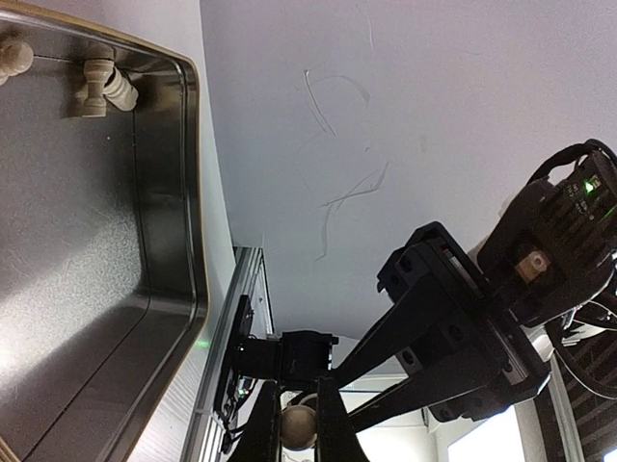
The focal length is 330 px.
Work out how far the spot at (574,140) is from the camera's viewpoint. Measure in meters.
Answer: Roughly 0.373 meters.
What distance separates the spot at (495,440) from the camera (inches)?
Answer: Roughly 95.5 inches.
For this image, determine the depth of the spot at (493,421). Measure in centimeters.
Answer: The depth is 260.0 centimeters.
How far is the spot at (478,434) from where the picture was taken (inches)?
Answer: The camera is 108.7 inches from the spot at (478,434).
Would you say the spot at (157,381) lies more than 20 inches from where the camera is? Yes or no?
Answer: No.
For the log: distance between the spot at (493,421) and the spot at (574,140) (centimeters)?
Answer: My estimate is 349.8 centimeters.
